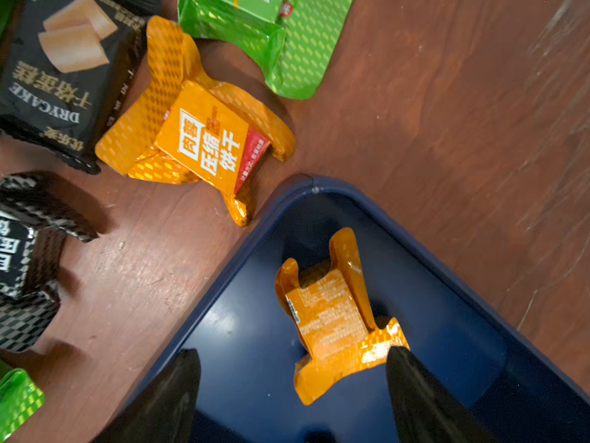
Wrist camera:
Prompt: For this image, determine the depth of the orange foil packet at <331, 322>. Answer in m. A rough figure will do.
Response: 0.13 meters, roughly.

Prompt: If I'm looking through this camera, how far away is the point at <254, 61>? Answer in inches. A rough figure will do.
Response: Depth: 5 inches.

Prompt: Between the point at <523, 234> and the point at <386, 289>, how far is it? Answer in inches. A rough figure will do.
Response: Approximately 4 inches.

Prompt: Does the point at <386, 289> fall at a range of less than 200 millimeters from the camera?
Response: Yes.

